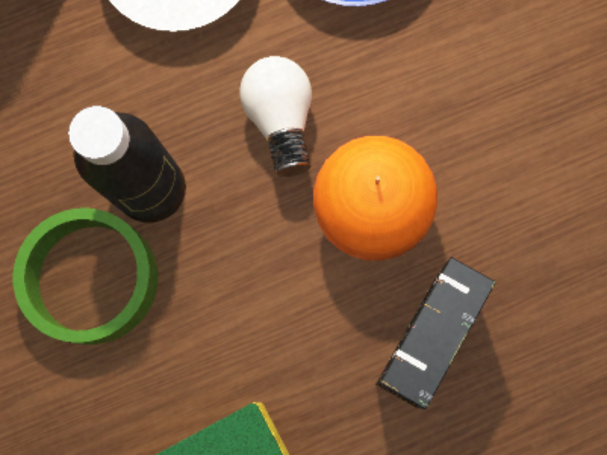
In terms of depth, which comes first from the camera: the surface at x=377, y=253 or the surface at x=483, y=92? The surface at x=377, y=253
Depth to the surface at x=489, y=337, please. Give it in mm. 505 mm
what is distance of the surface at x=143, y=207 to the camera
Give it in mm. 498 mm
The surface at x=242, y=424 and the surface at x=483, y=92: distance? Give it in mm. 290 mm
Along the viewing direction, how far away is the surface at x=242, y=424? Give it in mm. 465 mm
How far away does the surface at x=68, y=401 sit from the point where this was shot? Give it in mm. 513 mm
